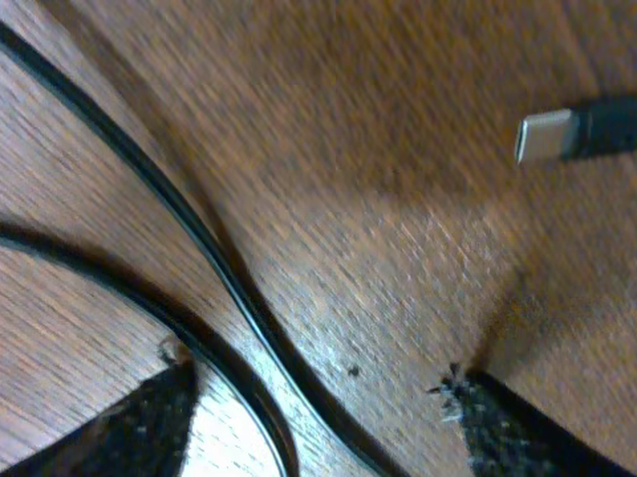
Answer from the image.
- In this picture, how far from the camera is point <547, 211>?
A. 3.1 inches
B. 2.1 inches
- A. 3.1 inches
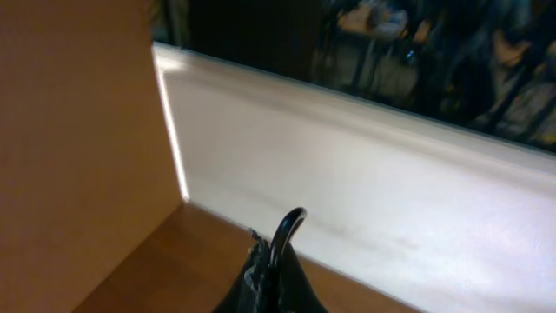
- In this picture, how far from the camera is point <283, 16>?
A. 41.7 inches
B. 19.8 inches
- B. 19.8 inches
